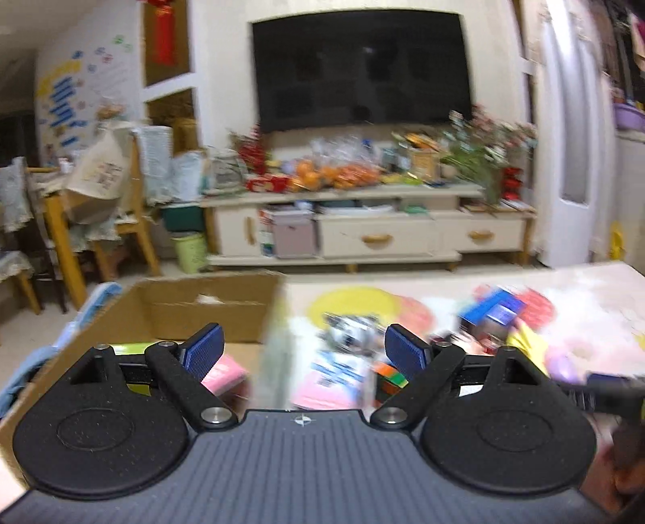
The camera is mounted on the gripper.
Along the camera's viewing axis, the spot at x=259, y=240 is 1.5 m out.
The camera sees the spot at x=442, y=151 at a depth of 1.4 m.
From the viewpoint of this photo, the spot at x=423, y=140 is 1.5 m away.
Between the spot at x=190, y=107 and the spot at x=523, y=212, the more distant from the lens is the spot at x=190, y=107.
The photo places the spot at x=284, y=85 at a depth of 1.5 m.
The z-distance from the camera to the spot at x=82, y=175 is 1.1 m.
